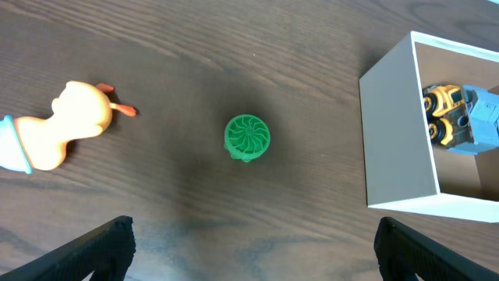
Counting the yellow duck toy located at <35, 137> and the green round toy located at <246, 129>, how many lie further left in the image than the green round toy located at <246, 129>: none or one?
one
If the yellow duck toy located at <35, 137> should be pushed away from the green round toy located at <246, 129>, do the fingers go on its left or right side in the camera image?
right
